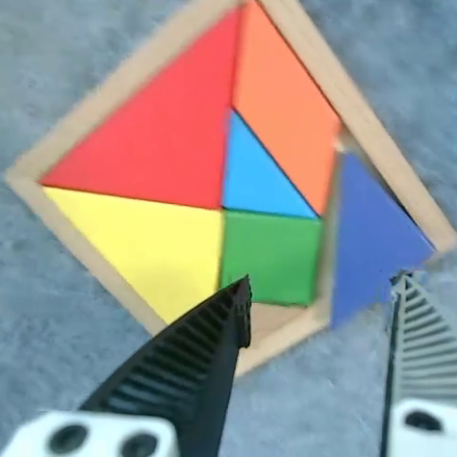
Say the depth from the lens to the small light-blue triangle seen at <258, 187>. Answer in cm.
around 14.9 cm
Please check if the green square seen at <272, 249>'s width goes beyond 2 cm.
yes
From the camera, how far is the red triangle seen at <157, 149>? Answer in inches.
around 5.9 in
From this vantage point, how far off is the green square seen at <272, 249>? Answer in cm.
around 15.6 cm
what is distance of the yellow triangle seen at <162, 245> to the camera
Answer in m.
around 0.160 m
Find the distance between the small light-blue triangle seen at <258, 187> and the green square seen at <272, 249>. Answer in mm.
around 23 mm
